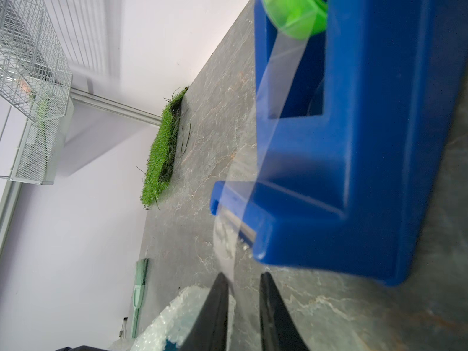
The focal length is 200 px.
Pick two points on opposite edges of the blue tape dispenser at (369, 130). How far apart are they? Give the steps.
Actual size ≈ 6.5 cm
Endpoints: (256, 105), (442, 147)
Size in pixels = √((442 − 256)² + (147 − 105)²) = 191 px
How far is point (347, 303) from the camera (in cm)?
9.3
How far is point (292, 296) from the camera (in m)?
0.120
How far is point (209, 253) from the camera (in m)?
0.234
